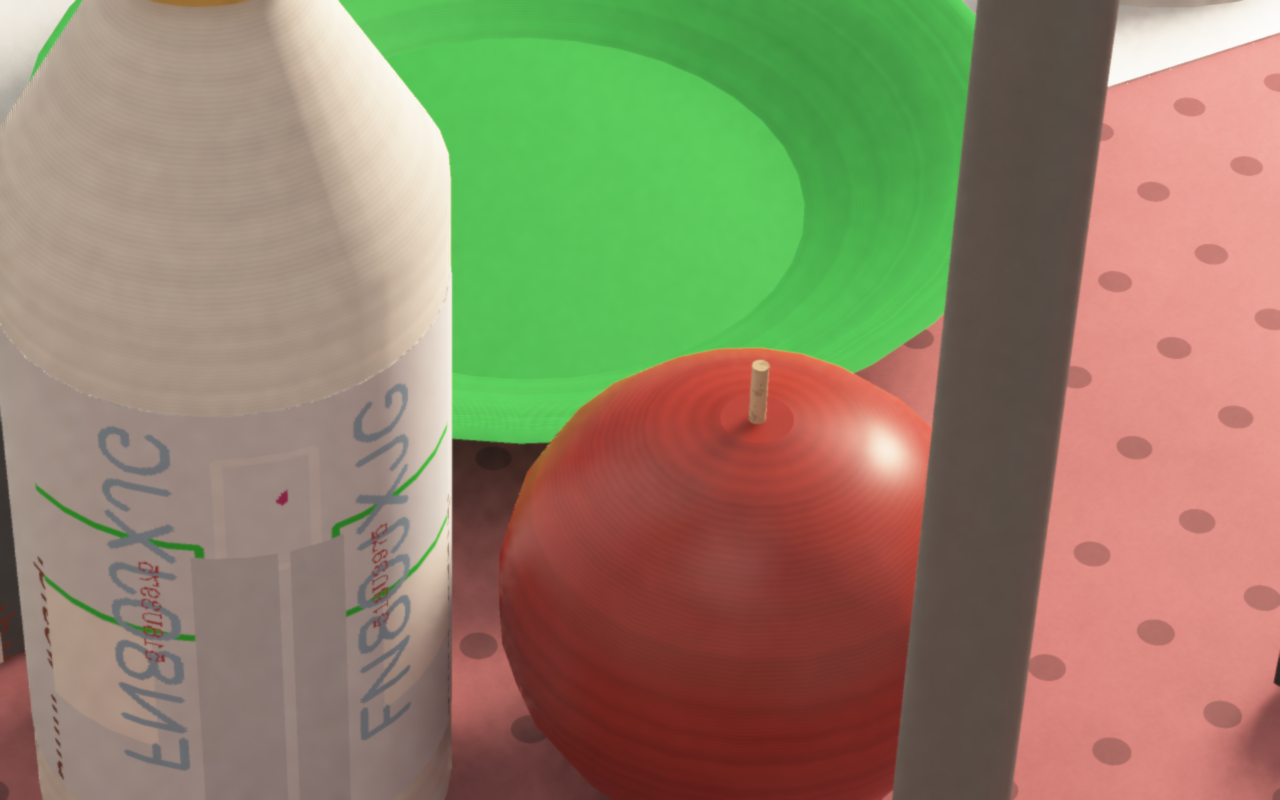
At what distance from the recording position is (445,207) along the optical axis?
0.52 m

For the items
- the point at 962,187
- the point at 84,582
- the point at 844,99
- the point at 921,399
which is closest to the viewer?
the point at 962,187

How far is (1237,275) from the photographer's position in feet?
2.30

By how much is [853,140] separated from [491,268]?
0.248 feet

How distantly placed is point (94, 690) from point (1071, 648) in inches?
6.57

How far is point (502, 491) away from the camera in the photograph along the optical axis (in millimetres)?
649

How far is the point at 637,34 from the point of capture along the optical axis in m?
0.74

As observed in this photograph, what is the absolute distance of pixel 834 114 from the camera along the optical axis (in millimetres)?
719

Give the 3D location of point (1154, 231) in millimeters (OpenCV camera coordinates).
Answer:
(96, -31, 710)

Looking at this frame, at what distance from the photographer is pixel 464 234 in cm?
69.5

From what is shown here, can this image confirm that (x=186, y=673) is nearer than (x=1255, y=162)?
Yes

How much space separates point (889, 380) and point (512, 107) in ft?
0.33

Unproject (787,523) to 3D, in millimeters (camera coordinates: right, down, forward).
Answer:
(21, 18, 546)

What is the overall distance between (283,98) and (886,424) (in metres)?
0.12

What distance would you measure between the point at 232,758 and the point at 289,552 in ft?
0.13

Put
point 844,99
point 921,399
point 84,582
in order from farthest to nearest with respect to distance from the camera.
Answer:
point 844,99 > point 921,399 > point 84,582

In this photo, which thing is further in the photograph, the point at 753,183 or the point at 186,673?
the point at 753,183

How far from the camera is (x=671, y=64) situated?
29.02 inches

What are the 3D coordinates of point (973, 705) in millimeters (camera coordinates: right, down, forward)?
(36, 33, 414)

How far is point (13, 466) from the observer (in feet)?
1.77

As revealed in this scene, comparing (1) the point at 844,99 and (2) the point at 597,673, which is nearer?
(2) the point at 597,673

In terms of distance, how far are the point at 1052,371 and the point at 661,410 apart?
0.18 metres

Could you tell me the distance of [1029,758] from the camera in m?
0.60
